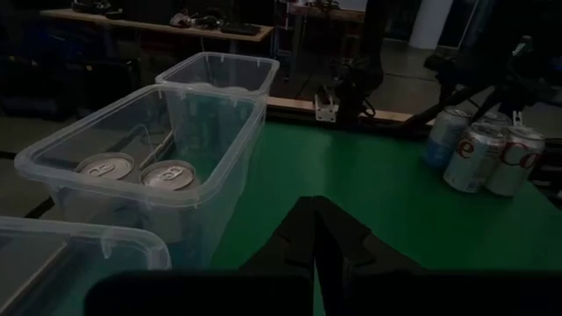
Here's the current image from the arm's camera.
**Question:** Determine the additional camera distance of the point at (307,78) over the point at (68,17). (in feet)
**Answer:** 3.1

